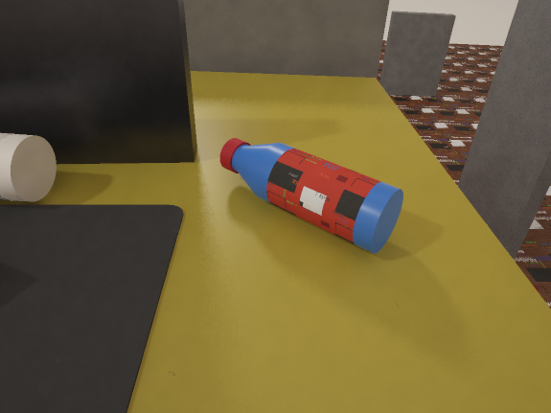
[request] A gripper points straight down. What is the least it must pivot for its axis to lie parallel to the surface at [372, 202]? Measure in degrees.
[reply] 55 deg
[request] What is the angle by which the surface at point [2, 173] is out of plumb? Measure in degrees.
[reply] 21 deg
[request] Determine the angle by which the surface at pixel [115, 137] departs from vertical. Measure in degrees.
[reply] 0 deg
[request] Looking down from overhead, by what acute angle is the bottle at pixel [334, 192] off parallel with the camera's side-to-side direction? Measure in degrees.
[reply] 39 deg
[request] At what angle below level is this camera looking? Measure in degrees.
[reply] 36 deg
